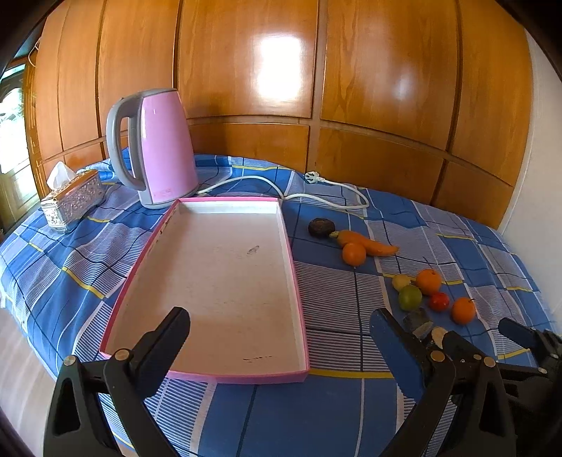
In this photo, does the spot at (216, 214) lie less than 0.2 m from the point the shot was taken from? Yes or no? No
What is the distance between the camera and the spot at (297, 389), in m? About 0.157 m
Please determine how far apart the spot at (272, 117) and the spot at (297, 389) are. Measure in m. About 0.551 m
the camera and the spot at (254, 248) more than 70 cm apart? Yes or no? No
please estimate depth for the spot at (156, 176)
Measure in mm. About 354 mm
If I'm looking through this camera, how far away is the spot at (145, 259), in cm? About 24.1 cm
